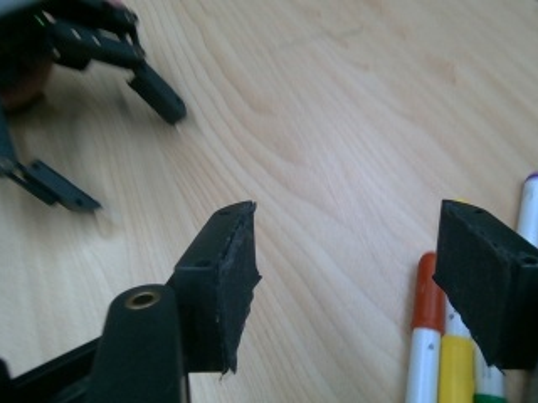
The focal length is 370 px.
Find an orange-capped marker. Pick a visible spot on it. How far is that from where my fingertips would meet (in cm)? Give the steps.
Where the fingertips would meet: at (344, 223), depth ≈ 11.2 cm
Orange-capped marker: at (427, 314), depth ≈ 19.4 cm
Ahead = object depth - fingertip depth = 19.4 - 11.2 = 8.2 cm
Right of the fingertips ≈ 5.1 cm
Down from the fingertips ≈ 5.4 cm
Distance = √(ahead² + right² + down²) = √(8.2² + 5.1² + 5.4²) = 11.1 cm
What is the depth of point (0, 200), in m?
0.218
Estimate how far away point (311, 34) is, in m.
0.329
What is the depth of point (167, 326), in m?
0.060
